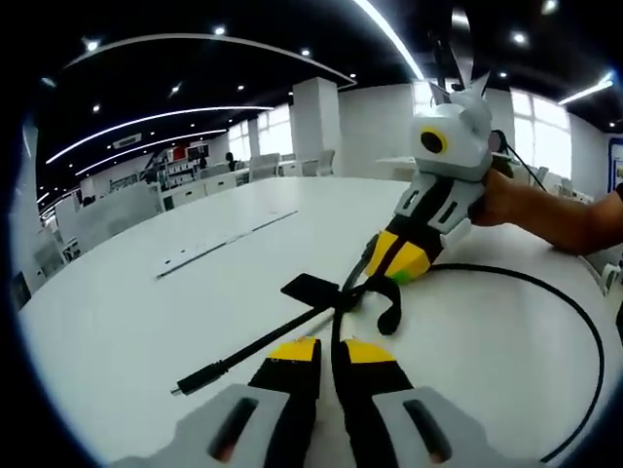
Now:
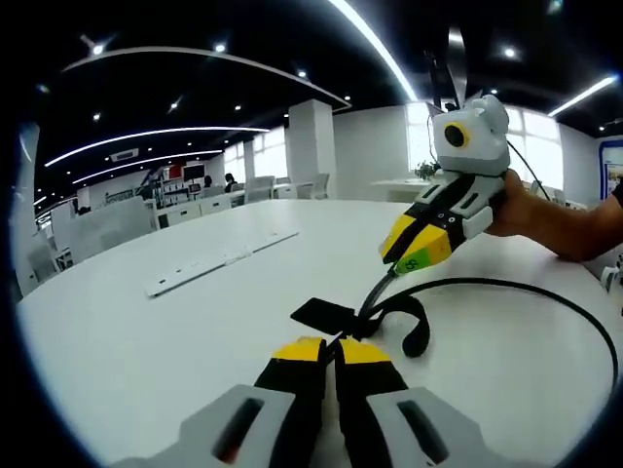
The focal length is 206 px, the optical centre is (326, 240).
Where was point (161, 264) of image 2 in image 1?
[165, 246]
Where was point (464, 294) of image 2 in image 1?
[449, 277]
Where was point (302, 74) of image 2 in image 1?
[305, 53]
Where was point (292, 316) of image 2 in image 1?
[282, 290]
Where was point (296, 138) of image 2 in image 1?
[301, 116]
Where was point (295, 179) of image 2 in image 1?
[300, 156]
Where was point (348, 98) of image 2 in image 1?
[353, 76]
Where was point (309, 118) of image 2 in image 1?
[313, 96]
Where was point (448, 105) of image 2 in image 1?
[454, 86]
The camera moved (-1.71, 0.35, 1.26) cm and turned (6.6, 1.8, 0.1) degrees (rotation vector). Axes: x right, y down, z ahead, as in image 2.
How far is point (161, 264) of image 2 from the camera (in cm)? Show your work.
In image 1: (165, 246)
Lens distortion: too large to triangulate
Estimated depth ≈ 27.6 cm
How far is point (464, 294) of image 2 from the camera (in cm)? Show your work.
In image 1: (449, 277)
Lens distortion: too large to triangulate
Estimated depth ≈ 16.0 cm
